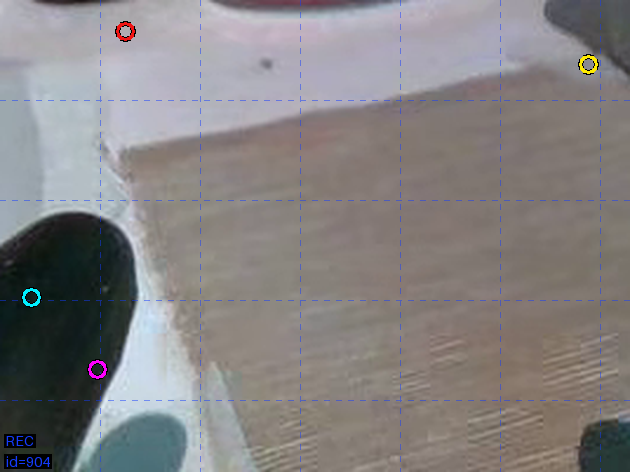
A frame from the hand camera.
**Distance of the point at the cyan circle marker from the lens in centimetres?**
8.6 cm

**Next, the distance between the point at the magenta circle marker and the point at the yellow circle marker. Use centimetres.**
21.0 cm

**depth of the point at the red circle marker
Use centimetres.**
34.3 cm

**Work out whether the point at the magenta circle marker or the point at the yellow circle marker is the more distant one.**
The point at the yellow circle marker

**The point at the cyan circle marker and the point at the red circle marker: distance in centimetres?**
27.2 cm

